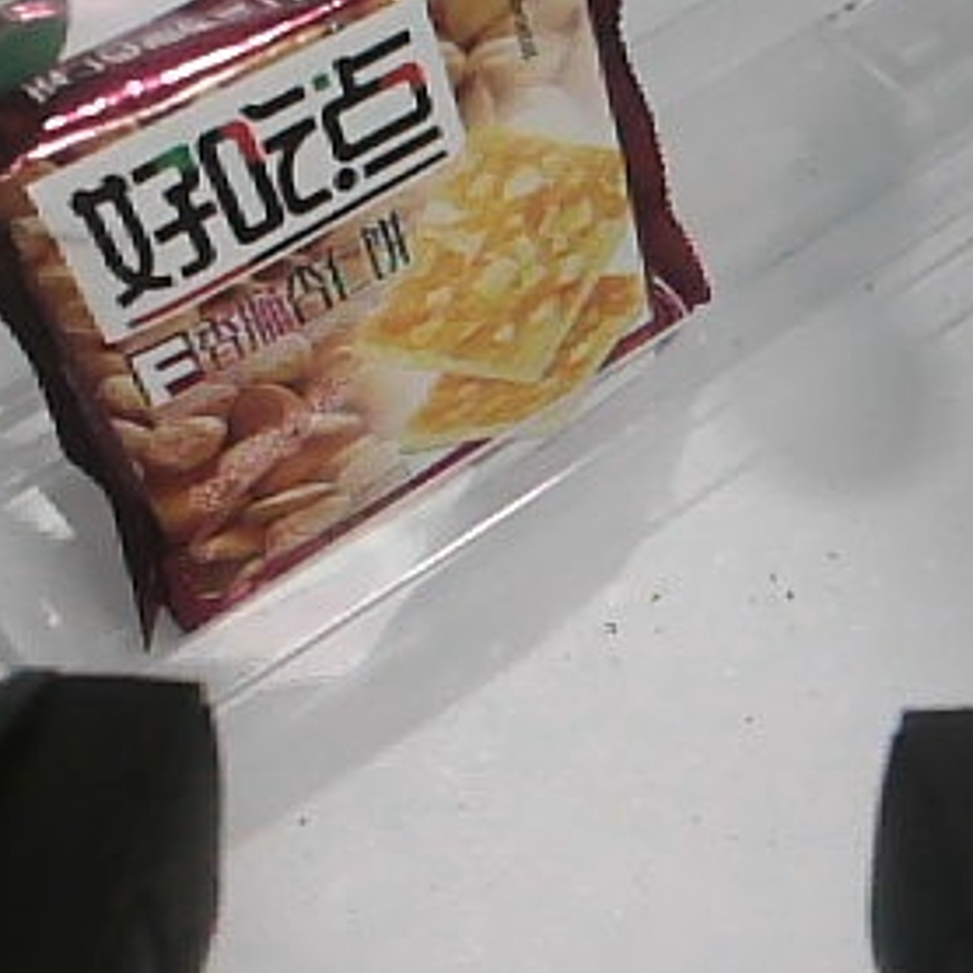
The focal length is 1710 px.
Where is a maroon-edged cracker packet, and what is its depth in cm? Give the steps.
Pixel: (327, 229)
Opposite edges: (44, 391), (629, 67)
Apparent size = sqrt((629 - 44)^2 + (391 - 67)^2) = 669 px
True size ≈ 13.5 cm
Distance = focal length * true size / apparent size = 1710 * 13.5 / 669 = 34.5 cm
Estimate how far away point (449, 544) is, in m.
0.392
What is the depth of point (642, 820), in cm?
35.7
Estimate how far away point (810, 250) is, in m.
0.439
